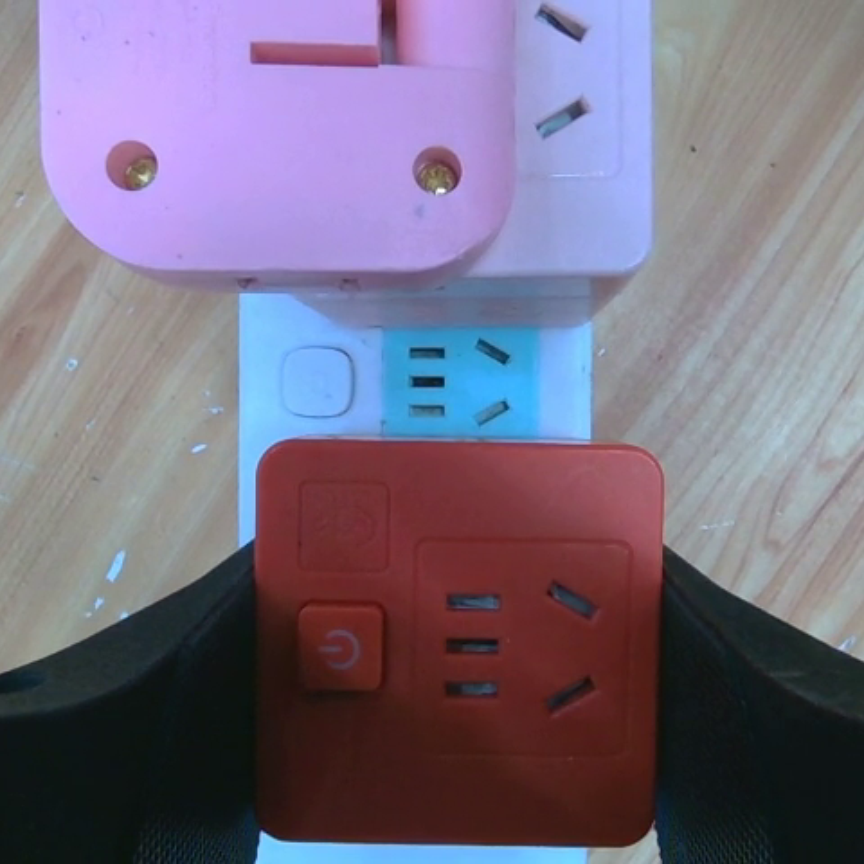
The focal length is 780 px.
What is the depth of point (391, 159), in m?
0.09
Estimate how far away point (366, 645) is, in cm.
10.9
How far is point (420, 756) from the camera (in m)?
0.11
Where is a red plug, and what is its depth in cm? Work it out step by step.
Position in the image: (461, 553)
Edges: (260, 639), (657, 646)
Apparent span = √((657 - 260)² + (646 - 639)²) = 397 px
Physical span ≈ 5.7 cm
Distance from the camera = focal length × physical span / apparent span = 780 × 5.7 / 397 = 11.2 cm
